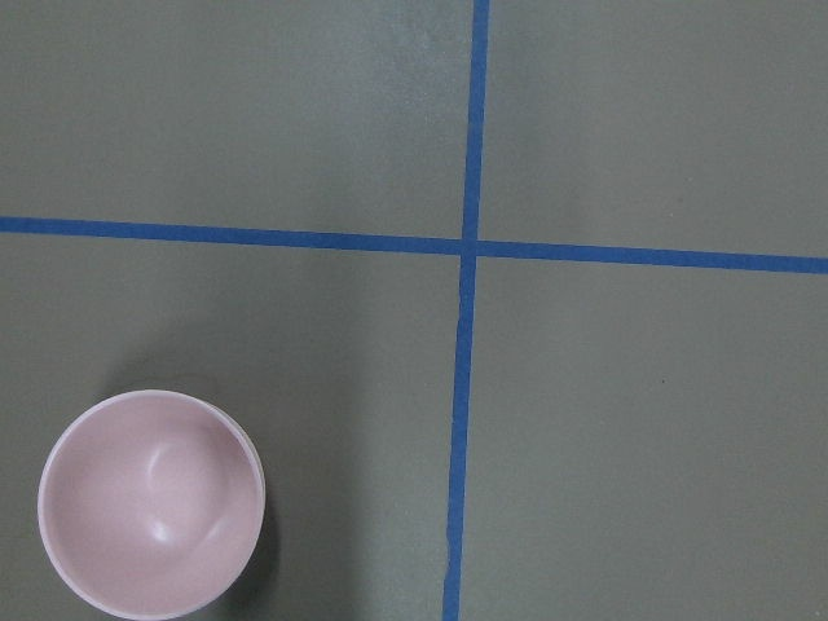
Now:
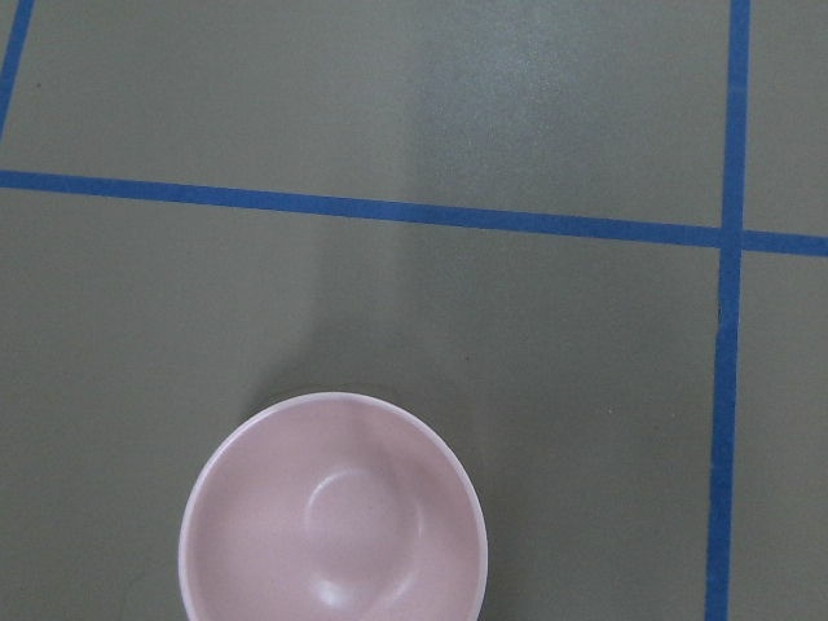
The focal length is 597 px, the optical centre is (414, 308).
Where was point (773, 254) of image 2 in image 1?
[499, 258]
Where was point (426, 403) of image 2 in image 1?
[239, 386]
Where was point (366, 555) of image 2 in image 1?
[197, 504]
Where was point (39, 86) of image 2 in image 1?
out of view
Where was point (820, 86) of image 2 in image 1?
[539, 121]
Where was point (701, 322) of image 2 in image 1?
[445, 314]
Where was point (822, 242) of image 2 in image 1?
[535, 248]
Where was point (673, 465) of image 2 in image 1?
[424, 422]
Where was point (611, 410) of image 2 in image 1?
[378, 384]
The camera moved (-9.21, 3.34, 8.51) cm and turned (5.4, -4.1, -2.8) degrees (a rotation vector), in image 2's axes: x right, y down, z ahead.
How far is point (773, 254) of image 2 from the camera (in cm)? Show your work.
In image 1: (499, 258)
Lens distortion: small
With the camera's turn undone = (499, 258) rotated by (-5.4, 4.1, 2.8) degrees = (544, 319)
Parallax in x = 544 - 773 = -229 px
Pixels from centre = 544 - 414 = 130 px
Depth = (focal length · move right - pixels from centre · move ahead) / parallax = (597 · (-9.21) - 130 · 8.51) / (-229) = (-5498.37 - 1106.3) / (-229) = -6604.67 / (-229) = 28.8 cm
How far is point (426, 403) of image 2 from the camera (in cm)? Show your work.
In image 1: (239, 386)
Lens distortion: small
With the camera's turn undone = (239, 386) rotated by (-5.4, 4.1, 2.8) degrees = (277, 434)
Parallax in x = 277 - 426 = -149 px
Pixels from centre = 277 - 414 = -137 px
Depth = (focal length · move right - pixels from centre · move ahead) / parallax = (597 · (-9.21) - (-137) · 8.51) / (-149) = (-5498.37 - (-1165.87)) / (-149) = -4332.5 / (-149) = 29.1 cm
